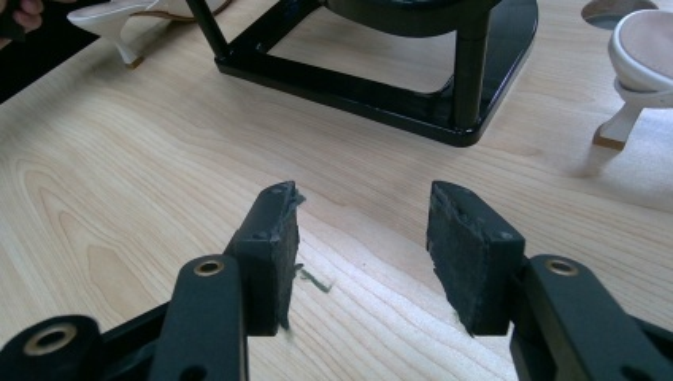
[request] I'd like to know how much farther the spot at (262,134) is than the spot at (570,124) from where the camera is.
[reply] 2.4 inches
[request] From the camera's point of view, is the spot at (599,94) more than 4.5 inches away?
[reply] yes
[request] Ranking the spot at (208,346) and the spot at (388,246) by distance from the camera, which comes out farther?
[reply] the spot at (388,246)
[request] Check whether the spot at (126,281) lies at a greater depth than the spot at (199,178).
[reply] no
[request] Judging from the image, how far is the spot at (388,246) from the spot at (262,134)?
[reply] 5.7 inches
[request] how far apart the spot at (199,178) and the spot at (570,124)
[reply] 10.5 inches
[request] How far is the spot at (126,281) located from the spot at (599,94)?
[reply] 13.5 inches
